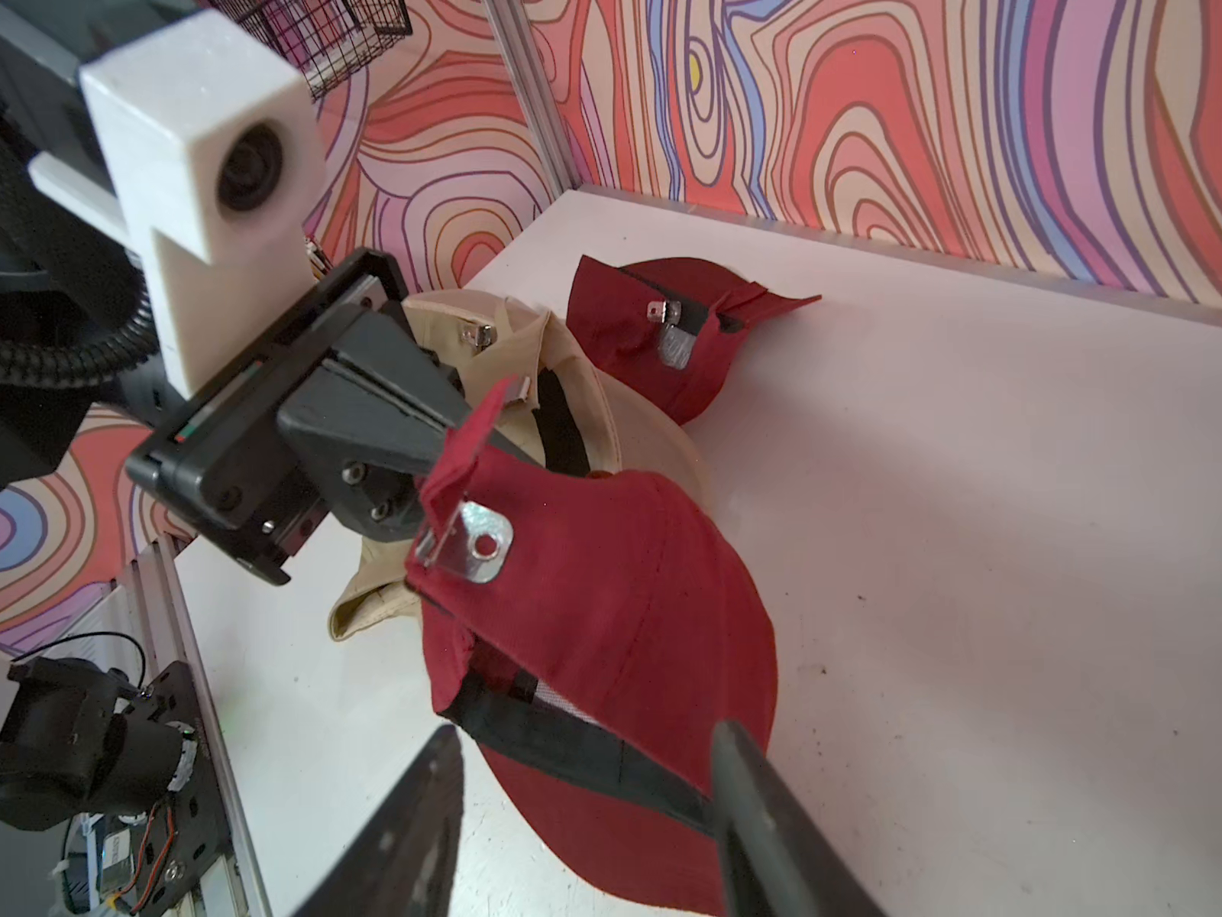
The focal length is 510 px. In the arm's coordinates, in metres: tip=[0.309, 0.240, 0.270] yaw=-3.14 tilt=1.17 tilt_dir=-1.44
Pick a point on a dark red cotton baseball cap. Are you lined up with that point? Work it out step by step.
Dark red cotton baseball cap: at (613, 616)
Where the gripper would land if it went straight down: (730, 858)
Gap right in the image: about -0.002 m
Gap up in the image: about 0.033 m
Image right, in the arm's axes = (cos(yaw), sin(yaw)) = (cos(-3.14), sin(-3.14)) = (-1.000, -0.002)
Image up, in the arm's axes = (-sin(yaw), cos(yaw)) = (0.002, -1.000)
Move = gap right * image right + gap up * image up = -0.002 * (-1.000, -0.002) + 0.033 * (0.002, -1.000) = (0.002, -0.033) m
Target = tip + move = (0.309, 0.240) + (0.002, -0.033) = (0.311, 0.207) m
Distance to move = sqrt(0.002^2 + (-0.033)^2) = 0.033 m
Lined up (within 0.02 m)? 0.033 >= 0.02, so no
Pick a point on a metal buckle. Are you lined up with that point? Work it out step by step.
Metal buckle: at (471, 552)
Where the gripper would land if it went straight down: (730, 858)
Gap right in the image: about -0.030 m
Gap up in the image: about 0.041 m
Image right, in the arm's axes = (cos(yaw), sin(yaw)) = (cos(-3.14), sin(-3.14)) = (-1.000, -0.002)
Image up, in the arm's axes = (-sin(yaw), cos(yaw)) = (0.002, -1.000)
Move = gap right * image right + gap up * image up = -0.030 * (-1.000, -0.002) + 0.041 * (0.002, -1.000) = (0.030, -0.041) m
Target = tip + move = (0.309, 0.240) + (0.030, -0.041) = (0.339, 0.199) m
Distance to move = sqrt(0.030^2 + (-0.041)^2) = 0.051 m
Lined up (within 0.02 m)? 0.051 >= 0.02, so no
